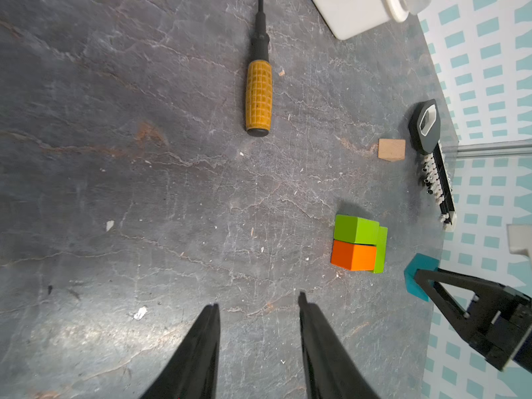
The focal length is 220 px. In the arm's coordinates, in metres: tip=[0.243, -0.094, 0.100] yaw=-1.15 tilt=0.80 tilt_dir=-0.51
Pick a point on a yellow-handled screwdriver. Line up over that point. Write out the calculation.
Yellow-handled screwdriver: pixel (259, 69)
Spot straight below the gripper: (179, 265)
Offset right in the image ≈ 0.059 m
Offset up in the image ≈ 0.142 m
Image right, in the arm's axes = (cos(yaw), sin(yaw)) = (cos(-1.15), sin(-1.15)) = (0.408, -0.913)
Image up, in the arm's axes = (-sin(yaw), cos(yaw)) = (0.913, 0.408)
Move = offset right × image right + offset up × image up = 0.059 × (0.408, -0.913) + 0.142 × (0.913, 0.408) = (0.154, 0.004) m
New position = tip + move = (0.243, -0.094) + (0.154, 0.004) = (0.397, -0.090) m
Length of the move = √(0.154² + 0.004²) = 0.154 m
Lined up before moving (within 0.02 m)? 0.154 ≥ 0.02, so no
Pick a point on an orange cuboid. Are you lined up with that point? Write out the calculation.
Orange cuboid: pixel (352, 256)
Spot straight below the gripper: (179, 265)
Offset right in the image ≈ 0.194 m
Offset up in the image ≈ -0.023 m, after correcting for the viewing angle (in raw pixels, the point is above the landing spot)
Image right, in the arm's axes = (cos(yaw), sin(yaw)) = (cos(-1.15), sin(-1.15)) = (0.408, -0.913)
Image up, in the arm's axes = (-sin(yaw), cos(yaw)) = (0.913, 0.408)
Move = offset right × image right + offset up × image up = 0.194 × (0.408, -0.913) + (-0.023) × (0.913, 0.408) = (0.058, -0.187) m
New position = tip + move = (0.243, -0.094) + (0.058, -0.187) = (0.301, -0.281) m
Length of the move = √(0.058² + (-0.187)²) = 0.196 m
Lined up (within 0.02 m)? 0.196 ≥ 0.02, so no
